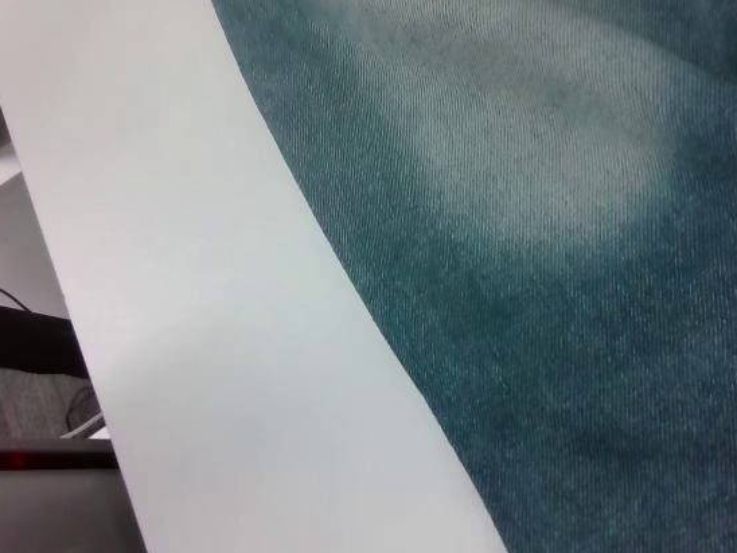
Of point x=276, y=314 and point x=654, y=526, which has the smaller depth? Point x=654, y=526
which one closer to camera, point x=611, y=359 or point x=289, y=189? Point x=611, y=359
What depth does the camera see the denim at pixel x=561, y=225 at? A rough figure will do. About 22 cm
What's the length of the vector from point x=468, y=111 to the denim at pixel x=561, y=225? A rough figure will do. About 5 cm
